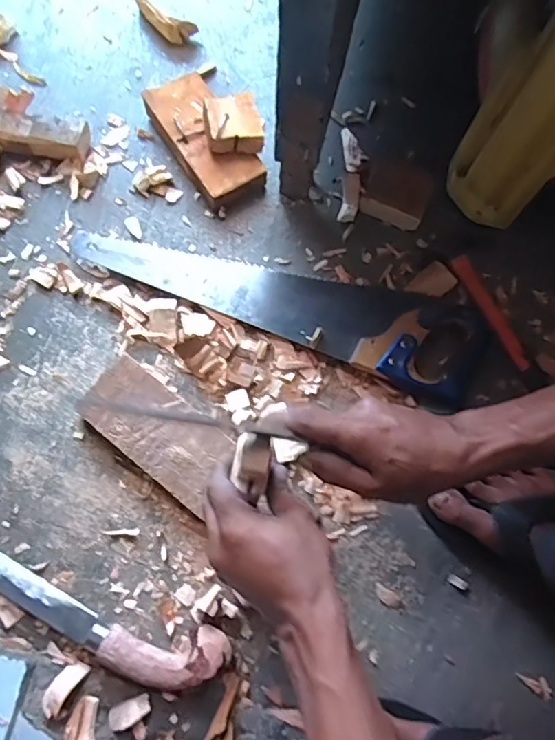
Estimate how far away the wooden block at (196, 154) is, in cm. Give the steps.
Endpoints: (183, 75), (243, 199)
Real size ≈ 17.3 cm
Size in pixels = √((243 − 183)² + (199 − 75)²) = 138 px
Focal length ≈ 540 px
Distance from the camera = focal length × real size ÷ size in pixels = 540 × 17.3 ÷ 138 = 67.7 cm
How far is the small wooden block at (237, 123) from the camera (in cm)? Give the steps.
Endpoints: (246, 92), (246, 155)
Real size ≈ 7.7 cm
Size in pixels = 155 − 92 = 63 px
Distance from the camera = focal length × real size ÷ size in pixels = 540 × 7.7 ÷ 63 = 66.0 cm
